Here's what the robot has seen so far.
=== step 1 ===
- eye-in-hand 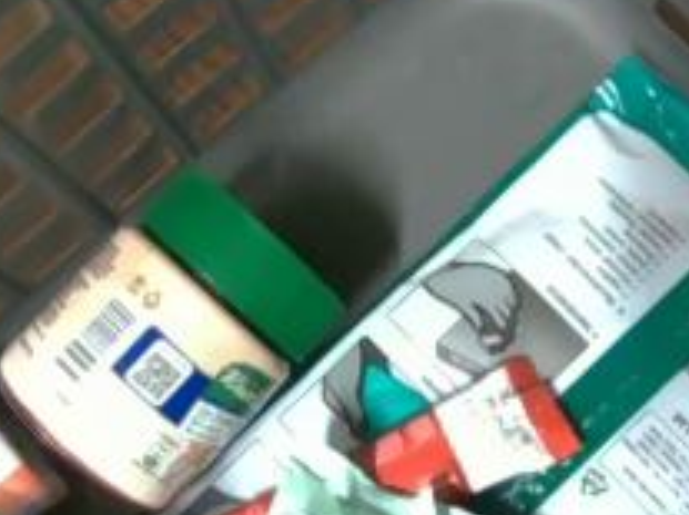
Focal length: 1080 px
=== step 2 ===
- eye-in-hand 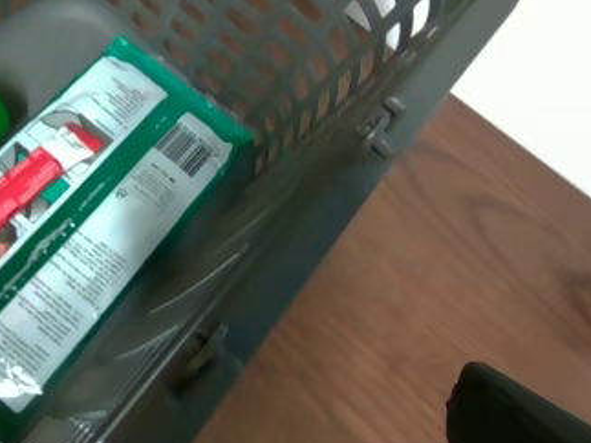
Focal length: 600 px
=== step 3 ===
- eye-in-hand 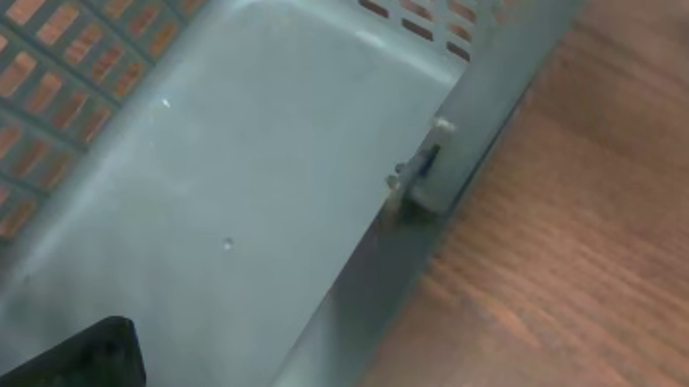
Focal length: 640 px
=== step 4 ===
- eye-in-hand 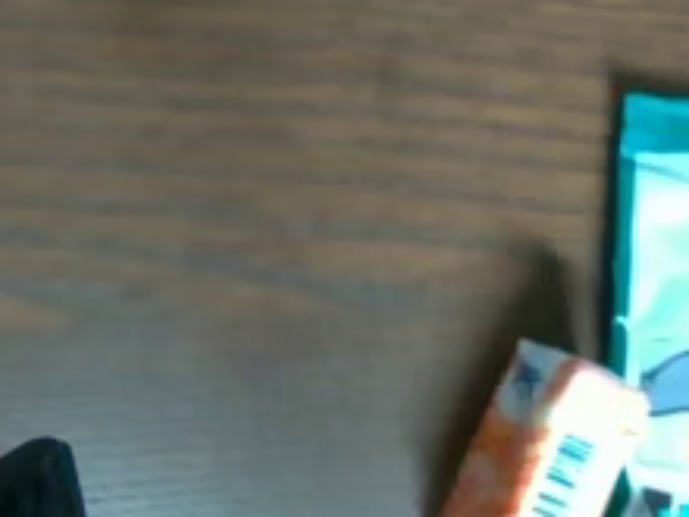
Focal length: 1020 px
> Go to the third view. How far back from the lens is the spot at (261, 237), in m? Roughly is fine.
0.43
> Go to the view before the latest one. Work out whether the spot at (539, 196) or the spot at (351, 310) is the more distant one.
spot at (539, 196)
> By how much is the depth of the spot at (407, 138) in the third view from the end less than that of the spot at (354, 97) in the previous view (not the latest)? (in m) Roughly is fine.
0.22
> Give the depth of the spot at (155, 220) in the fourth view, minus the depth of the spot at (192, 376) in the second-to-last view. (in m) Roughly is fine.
-0.10
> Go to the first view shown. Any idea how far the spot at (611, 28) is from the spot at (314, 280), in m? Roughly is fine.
0.14
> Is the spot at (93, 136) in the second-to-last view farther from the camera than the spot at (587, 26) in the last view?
Yes
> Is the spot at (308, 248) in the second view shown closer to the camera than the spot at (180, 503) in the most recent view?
Yes
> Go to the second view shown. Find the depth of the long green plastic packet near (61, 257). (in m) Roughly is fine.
0.38
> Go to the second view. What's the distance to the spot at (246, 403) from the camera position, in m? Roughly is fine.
0.45
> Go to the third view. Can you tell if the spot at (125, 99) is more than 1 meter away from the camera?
No
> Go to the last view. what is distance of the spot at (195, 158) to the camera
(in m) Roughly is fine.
0.32
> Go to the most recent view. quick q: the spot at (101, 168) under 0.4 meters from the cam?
Yes
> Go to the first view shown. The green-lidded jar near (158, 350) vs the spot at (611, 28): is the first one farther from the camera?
No
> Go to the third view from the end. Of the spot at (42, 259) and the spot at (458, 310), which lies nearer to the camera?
spot at (42, 259)
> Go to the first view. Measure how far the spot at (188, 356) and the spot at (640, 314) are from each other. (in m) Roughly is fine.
0.14
